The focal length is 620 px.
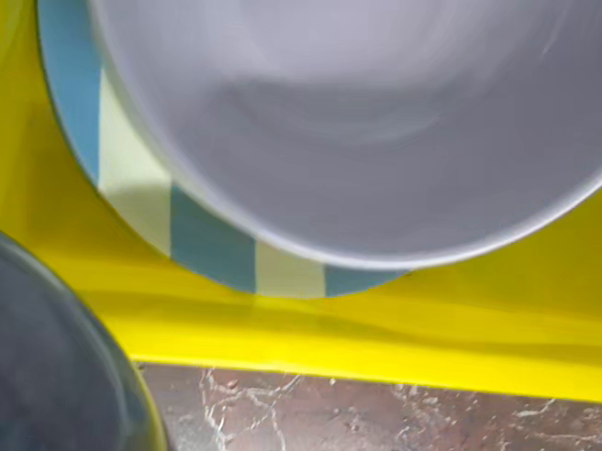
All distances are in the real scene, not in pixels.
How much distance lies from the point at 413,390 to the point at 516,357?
4.22 inches

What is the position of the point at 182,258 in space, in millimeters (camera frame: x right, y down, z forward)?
(-47, 13, 236)

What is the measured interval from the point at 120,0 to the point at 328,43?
2.96 inches

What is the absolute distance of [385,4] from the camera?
0.200m

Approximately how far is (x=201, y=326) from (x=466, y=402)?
0.652 ft

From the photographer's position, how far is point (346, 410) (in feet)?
1.048

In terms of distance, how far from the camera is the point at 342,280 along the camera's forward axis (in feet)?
0.844

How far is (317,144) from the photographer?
0.189 metres

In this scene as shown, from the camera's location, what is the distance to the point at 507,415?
35.0 centimetres

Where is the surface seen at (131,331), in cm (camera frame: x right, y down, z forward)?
(-5.2, 3.1, 18.2)

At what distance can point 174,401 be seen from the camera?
28.9cm

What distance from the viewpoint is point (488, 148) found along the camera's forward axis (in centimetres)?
18.6

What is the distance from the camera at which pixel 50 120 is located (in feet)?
0.793

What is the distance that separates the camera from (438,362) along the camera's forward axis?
0.714 feet

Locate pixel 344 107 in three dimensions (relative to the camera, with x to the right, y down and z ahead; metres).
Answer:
(0.011, -0.033, 0.197)
